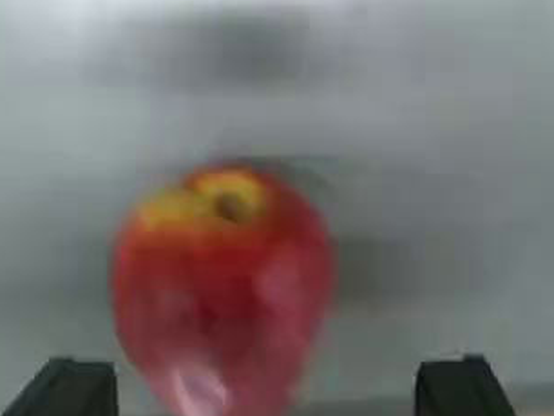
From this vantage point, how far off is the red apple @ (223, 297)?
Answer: ~0.206 meters
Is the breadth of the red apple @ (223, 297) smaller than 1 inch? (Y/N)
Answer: N
